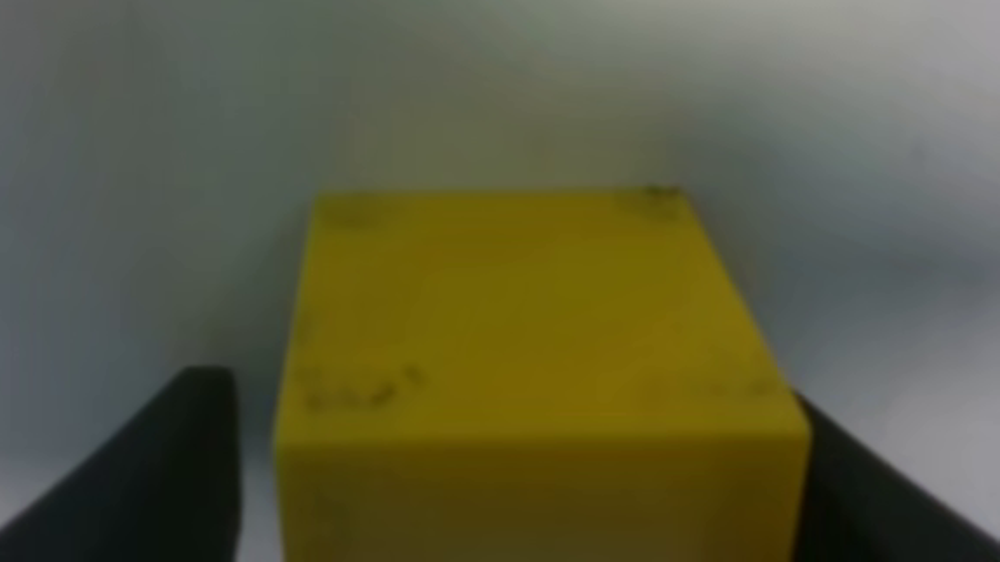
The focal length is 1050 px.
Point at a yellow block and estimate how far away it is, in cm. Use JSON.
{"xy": [534, 378], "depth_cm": 8.2}
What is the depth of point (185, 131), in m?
0.10
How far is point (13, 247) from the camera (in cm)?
10.9
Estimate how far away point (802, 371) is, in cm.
12.0
